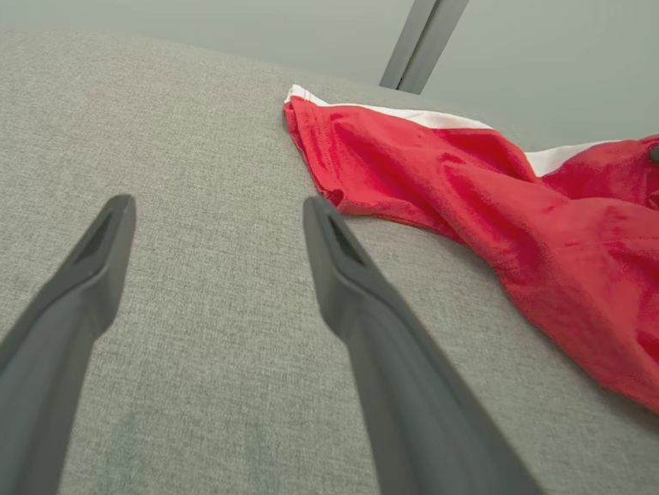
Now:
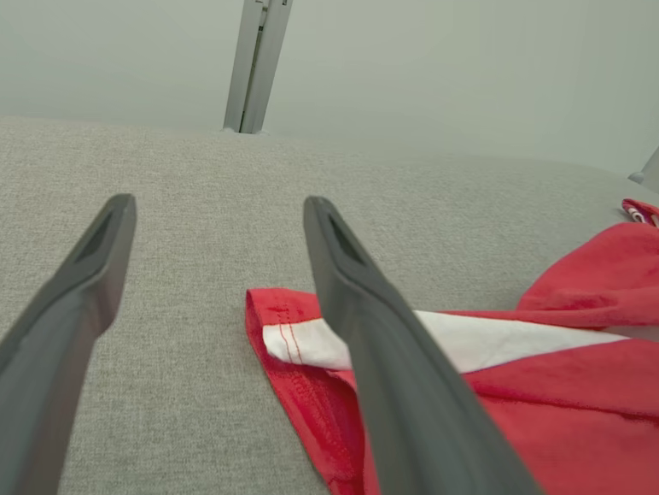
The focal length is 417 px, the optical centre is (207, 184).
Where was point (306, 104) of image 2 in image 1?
[475, 77]
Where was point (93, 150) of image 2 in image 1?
[280, 84]
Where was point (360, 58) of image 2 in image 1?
[554, 33]
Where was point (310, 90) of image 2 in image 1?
[484, 61]
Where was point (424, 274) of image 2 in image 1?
hidden
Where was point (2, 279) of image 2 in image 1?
[218, 182]
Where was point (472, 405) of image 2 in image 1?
on the gripper
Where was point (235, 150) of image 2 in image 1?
[421, 107]
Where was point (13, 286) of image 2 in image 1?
[229, 191]
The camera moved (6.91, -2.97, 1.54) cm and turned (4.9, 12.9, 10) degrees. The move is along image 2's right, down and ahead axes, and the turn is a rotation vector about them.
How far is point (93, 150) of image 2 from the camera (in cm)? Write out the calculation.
In image 1: (280, 84)
Lens distortion: small
Corrected for the turn = (280, 84) rotated by (-4.9, -12.9, -10) degrees = (170, 119)
Disparity in x = 170 - 93 = 77 px
Pixels from centre = 170 - 207 = -37 px
Depth = (focal length · move right - pixels from centre · move ahead) / disparity = (417 · 6.91 - (-37) · 1.54) / 77 = (2881.47 - (-56.98)) / 77 = 2938.45 / 77 = 38.2 cm
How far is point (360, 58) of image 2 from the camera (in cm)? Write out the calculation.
In image 1: (554, 33)
Lens distortion: too large to triangulate
Depth by eye ≈ 74.0 cm
